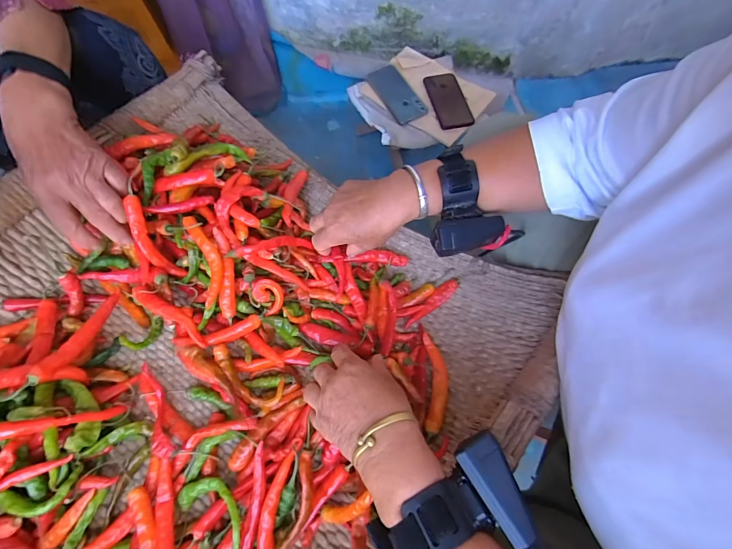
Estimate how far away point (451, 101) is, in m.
0.779
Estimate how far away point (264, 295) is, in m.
0.394
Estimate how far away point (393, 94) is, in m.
0.785
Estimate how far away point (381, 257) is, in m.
0.431
